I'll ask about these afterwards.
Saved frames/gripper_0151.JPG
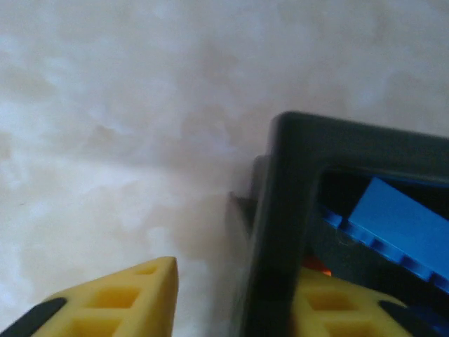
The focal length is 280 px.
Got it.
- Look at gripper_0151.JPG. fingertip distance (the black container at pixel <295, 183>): 52 mm
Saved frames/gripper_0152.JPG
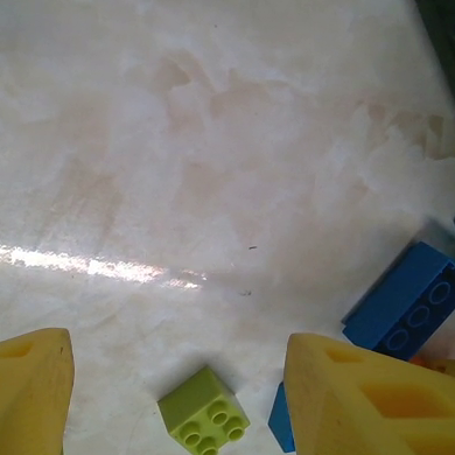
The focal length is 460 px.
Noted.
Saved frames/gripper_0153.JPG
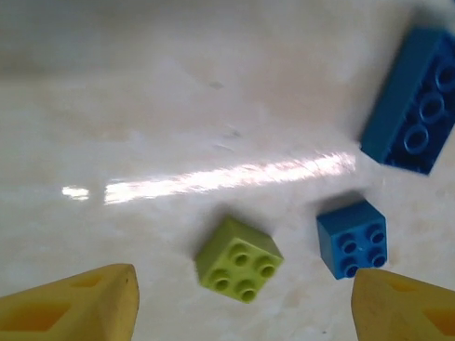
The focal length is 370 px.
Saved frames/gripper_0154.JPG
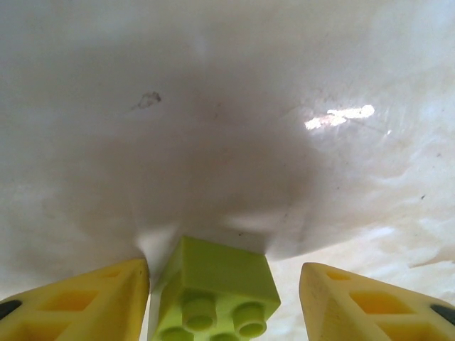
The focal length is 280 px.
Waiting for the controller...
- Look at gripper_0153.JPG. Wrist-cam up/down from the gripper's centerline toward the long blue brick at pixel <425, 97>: up
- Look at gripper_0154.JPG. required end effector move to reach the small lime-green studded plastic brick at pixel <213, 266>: 4 mm left, 10 mm up, 6 mm back
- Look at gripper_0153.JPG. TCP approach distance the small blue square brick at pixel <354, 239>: 80 mm
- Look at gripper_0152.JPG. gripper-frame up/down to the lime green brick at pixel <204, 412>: 117 mm down
